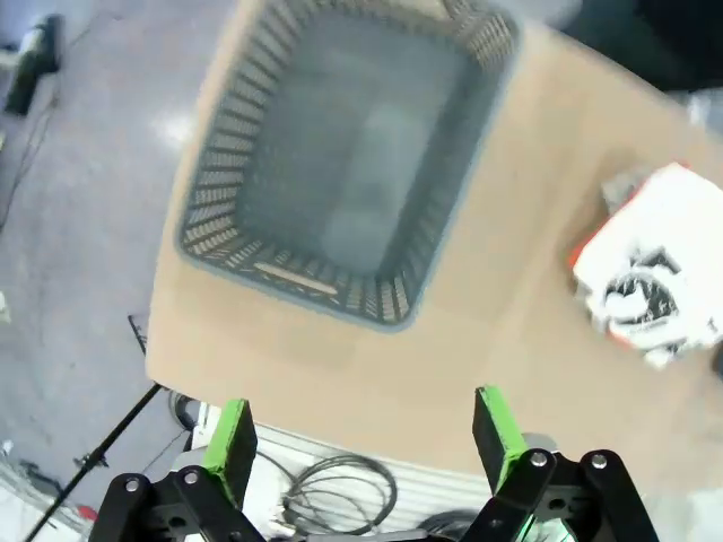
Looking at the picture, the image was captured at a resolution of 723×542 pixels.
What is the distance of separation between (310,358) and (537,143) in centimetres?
37.2

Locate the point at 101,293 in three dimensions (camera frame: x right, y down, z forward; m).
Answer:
(-1.063, 0.087, 1.445)

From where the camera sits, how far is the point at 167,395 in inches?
60.96

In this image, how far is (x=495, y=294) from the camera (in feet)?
1.52

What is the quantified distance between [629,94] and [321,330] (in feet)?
1.60

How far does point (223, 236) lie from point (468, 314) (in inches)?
11.49

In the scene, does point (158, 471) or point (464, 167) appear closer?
point (464, 167)

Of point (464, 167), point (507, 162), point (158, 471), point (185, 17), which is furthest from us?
point (158, 471)

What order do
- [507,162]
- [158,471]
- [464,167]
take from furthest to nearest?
[158,471] → [507,162] → [464,167]

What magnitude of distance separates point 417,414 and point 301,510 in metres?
0.44

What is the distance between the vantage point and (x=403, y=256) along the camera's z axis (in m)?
0.45

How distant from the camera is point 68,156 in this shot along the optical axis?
131.0cm

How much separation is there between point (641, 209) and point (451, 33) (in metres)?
0.26

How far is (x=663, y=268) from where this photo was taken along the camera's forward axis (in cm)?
29.9

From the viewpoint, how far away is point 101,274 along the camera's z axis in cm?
142.6

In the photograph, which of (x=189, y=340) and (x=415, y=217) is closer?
(x=415, y=217)

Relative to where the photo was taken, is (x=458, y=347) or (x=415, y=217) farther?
(x=458, y=347)

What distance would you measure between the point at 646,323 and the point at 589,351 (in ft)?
0.49

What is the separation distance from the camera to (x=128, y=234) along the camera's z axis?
4.524ft

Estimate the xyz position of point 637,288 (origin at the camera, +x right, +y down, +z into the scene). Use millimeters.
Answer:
(260, 16, 321)

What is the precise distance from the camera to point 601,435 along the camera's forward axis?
0.51 m

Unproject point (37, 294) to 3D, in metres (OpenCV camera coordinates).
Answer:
(-1.480, 0.102, 1.463)

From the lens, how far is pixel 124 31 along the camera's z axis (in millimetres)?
1188
